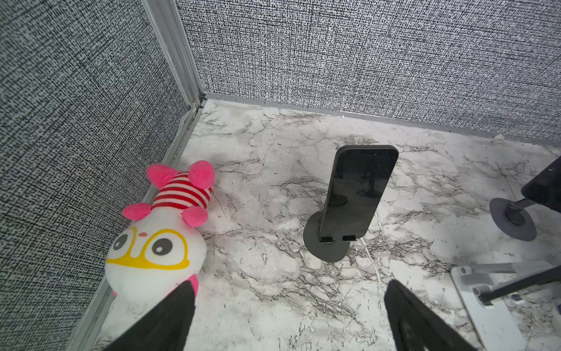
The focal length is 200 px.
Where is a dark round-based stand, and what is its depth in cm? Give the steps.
Pixel: (511, 217)
Edge pixels: (513, 201), (513, 237)
Size in the image = 237 - 201 = 36 px
Physical size: about 6.9 cm
Depth = focal length * physical size / size in the image = 200 * 6.9 / 36 = 38.3 cm
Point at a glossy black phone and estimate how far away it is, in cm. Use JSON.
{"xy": [363, 165], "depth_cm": 22.1}
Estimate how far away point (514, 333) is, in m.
0.29
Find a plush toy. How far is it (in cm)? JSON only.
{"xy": [156, 255], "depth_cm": 24.3}
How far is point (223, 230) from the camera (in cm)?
34.5
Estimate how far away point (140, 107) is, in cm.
38.5
